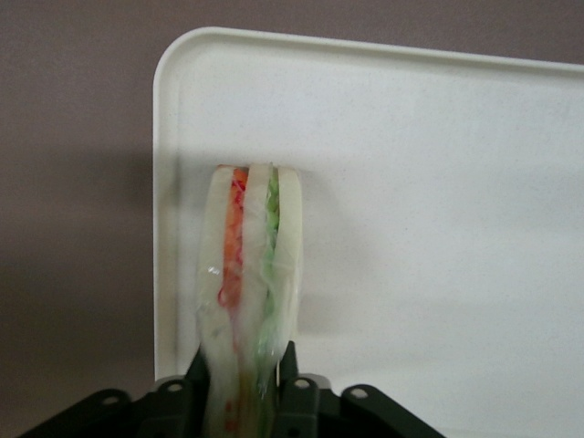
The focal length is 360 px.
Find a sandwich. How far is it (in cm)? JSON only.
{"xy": [248, 275], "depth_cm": 14.4}
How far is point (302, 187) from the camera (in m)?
0.22
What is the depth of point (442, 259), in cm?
22.7
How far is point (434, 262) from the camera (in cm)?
22.7
